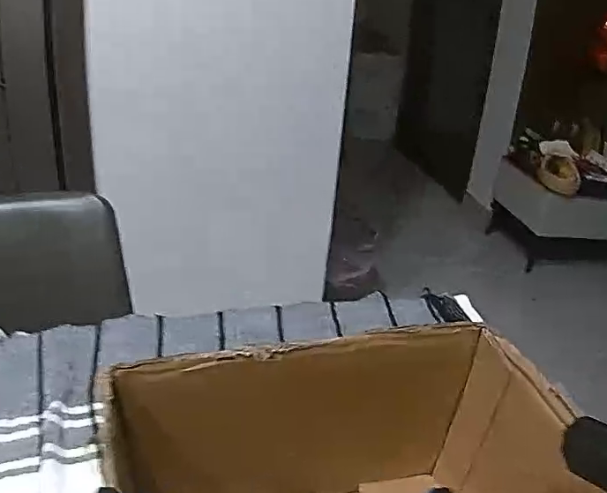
Prompt: Please report the distance between the lens and the surface at column 147, row 86.
(A) 683mm (B) 1164mm
Response: B

Prompt: How much distance separates the camera from the surface at column 462, row 184?
(A) 1911mm (B) 2827mm
Response: B

Prompt: Which of the surface at column 251, row 383 and the surface at column 515, row 100 is the camera farther from?
(A) the surface at column 251, row 383 (B) the surface at column 515, row 100
Response: B

